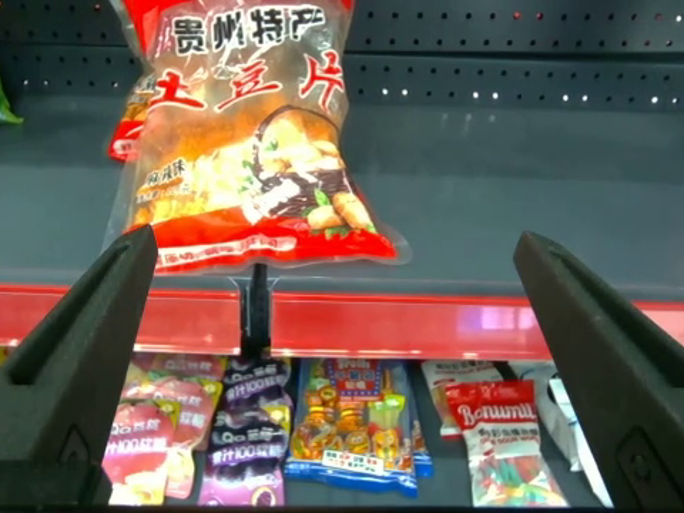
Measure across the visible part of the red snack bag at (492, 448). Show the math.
Physical size ≈ 10.2 cm
Edges: (468, 454), (539, 437)
Size in the image = √((539 − 468)² + (454 − 437)²) = 73 px
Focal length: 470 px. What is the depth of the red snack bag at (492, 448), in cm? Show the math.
Depth = focal length × physical size / size in the image = 470 × 10.2 / 73 = 65.7 cm
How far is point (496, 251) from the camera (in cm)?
33.3
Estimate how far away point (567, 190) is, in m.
0.397
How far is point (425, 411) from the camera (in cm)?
67.1
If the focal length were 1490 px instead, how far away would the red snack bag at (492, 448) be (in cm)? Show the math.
Depth = focal length × physical size / size in the image = 1490 × 10.2 / 73 = 208.2 cm
